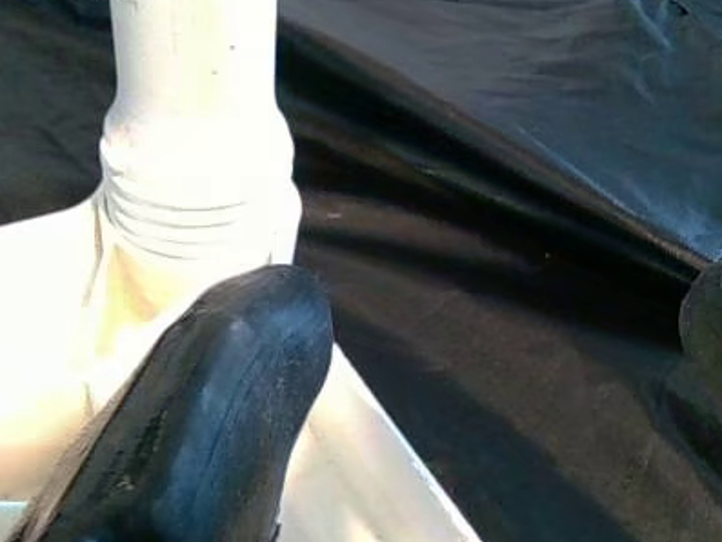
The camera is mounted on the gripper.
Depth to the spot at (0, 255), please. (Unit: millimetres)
about 168 millimetres
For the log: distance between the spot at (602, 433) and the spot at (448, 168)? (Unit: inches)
about 4 inches
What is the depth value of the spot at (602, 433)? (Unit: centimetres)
about 20 centimetres
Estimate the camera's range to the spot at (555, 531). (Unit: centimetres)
about 17 centimetres
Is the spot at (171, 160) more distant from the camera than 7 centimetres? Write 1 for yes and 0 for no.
1
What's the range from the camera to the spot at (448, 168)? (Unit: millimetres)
about 260 millimetres
